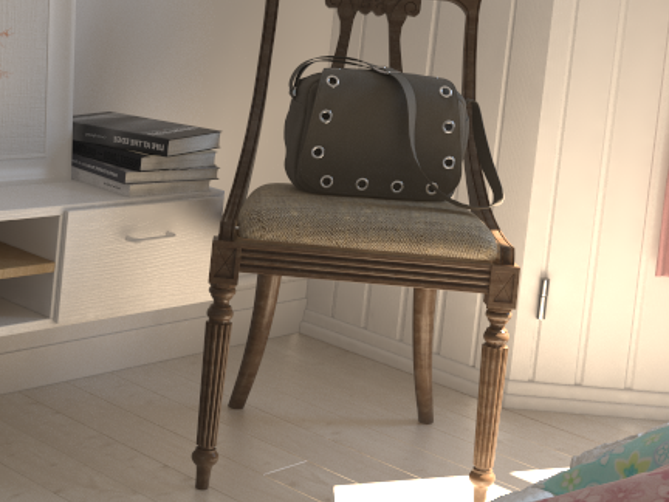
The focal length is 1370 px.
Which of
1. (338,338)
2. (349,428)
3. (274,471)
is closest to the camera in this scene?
(274,471)

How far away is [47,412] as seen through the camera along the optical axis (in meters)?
2.66

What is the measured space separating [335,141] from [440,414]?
73 centimetres

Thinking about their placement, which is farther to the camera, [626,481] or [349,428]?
[349,428]

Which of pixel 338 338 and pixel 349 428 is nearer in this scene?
pixel 349 428

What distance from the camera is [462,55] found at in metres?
2.94

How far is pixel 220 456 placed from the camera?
253cm

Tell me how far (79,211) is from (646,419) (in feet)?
4.35

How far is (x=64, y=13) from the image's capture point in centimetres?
247

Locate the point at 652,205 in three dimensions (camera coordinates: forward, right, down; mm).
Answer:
(2886, 672, -96)

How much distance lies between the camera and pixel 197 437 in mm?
2370

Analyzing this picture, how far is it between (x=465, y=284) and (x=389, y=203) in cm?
20

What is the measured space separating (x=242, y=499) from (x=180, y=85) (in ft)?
3.06

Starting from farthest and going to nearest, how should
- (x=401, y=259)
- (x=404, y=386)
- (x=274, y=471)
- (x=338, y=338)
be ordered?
1. (x=338, y=338)
2. (x=404, y=386)
3. (x=274, y=471)
4. (x=401, y=259)

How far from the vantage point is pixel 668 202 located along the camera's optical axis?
9.24 feet

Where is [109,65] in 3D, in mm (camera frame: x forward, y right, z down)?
(2733, -452, -370)

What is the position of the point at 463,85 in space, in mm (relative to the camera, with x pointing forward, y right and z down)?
(2678, 255, -323)

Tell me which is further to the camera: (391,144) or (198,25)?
(198,25)

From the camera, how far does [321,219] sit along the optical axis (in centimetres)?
232

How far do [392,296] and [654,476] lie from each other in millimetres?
2303

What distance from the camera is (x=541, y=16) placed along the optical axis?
2.80 metres

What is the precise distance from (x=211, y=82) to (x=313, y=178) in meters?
0.63

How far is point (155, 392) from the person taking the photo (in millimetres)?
2823
